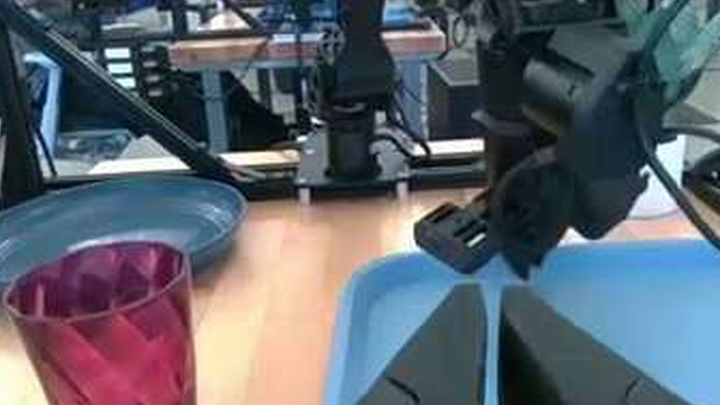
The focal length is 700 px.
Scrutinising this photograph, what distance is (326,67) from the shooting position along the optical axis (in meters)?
0.735

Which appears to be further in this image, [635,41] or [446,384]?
[635,41]

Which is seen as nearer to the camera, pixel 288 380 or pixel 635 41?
pixel 635 41

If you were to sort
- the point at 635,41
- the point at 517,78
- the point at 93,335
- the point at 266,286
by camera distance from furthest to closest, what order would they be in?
the point at 266,286, the point at 517,78, the point at 635,41, the point at 93,335

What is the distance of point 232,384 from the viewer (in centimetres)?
45.3

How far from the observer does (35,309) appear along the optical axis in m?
0.355

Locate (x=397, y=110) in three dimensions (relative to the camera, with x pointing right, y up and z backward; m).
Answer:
(0.049, 0.116, -0.877)

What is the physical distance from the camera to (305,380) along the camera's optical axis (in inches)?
17.75

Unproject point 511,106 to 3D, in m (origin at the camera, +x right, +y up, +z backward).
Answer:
(0.097, 0.062, -0.440)

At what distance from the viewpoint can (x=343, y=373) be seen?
1.457 ft

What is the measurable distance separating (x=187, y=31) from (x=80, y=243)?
4.502ft

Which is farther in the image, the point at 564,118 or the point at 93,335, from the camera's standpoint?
the point at 564,118

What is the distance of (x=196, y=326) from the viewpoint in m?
0.532

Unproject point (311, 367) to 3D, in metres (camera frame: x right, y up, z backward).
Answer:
(-0.031, -0.110, -0.464)

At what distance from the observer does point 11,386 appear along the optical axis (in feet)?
1.554

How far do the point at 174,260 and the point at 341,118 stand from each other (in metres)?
0.428

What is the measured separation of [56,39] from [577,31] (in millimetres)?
580

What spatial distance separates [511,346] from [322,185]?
2.264 feet

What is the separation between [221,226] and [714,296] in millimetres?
452

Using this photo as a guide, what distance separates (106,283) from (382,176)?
43.7cm

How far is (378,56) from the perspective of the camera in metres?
0.723

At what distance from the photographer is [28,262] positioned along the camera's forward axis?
661mm

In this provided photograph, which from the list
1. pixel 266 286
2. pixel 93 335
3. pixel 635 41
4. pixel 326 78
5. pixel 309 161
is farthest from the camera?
pixel 309 161
